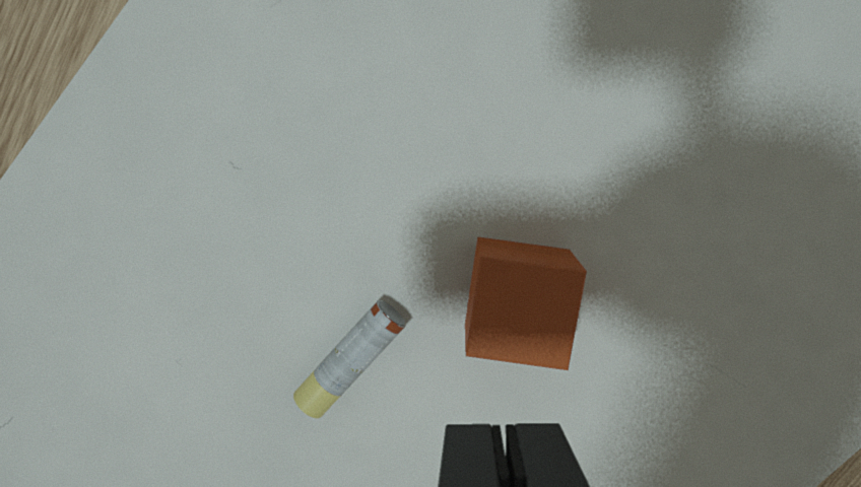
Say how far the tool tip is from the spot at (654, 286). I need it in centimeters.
12.8

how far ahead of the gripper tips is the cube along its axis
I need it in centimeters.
7.7

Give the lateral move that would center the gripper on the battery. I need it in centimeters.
left by 4.8

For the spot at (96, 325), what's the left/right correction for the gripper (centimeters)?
left by 14.9

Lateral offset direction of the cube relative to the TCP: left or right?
right

